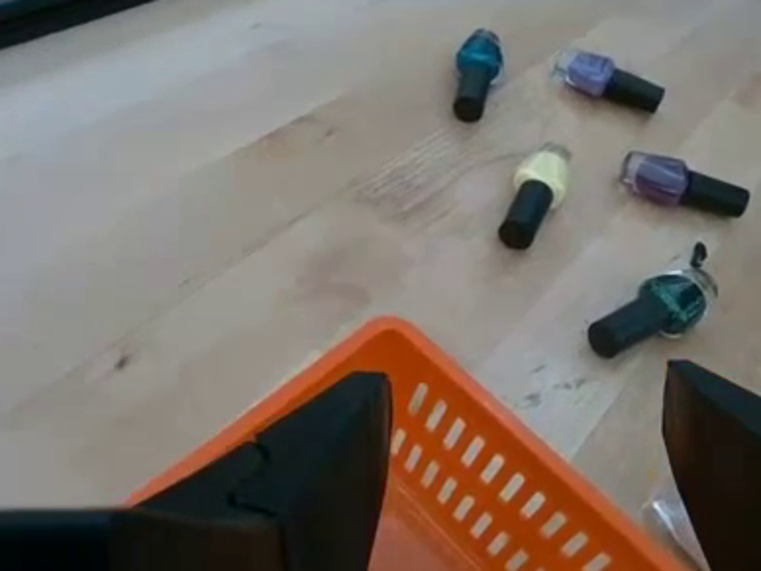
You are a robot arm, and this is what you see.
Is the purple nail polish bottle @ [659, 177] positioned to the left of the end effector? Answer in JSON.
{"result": false}
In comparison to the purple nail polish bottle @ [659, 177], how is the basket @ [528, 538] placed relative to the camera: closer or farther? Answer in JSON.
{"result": "closer"}
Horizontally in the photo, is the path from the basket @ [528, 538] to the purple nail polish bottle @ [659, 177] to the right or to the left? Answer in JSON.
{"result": "right"}
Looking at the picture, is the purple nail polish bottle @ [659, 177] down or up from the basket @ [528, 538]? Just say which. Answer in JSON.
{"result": "up"}
